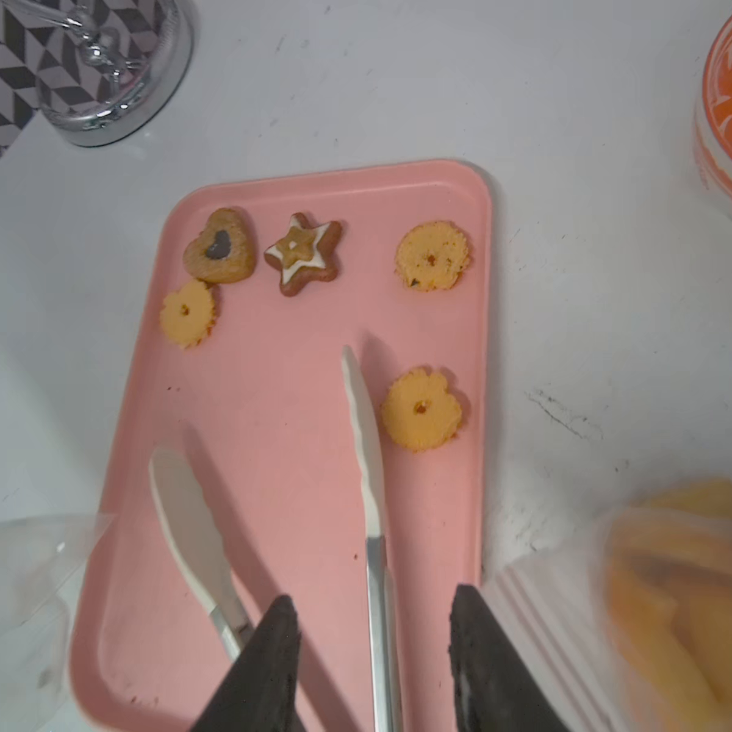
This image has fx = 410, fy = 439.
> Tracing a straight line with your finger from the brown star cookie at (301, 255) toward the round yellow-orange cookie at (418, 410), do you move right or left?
right
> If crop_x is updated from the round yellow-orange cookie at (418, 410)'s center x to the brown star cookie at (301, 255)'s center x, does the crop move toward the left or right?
left
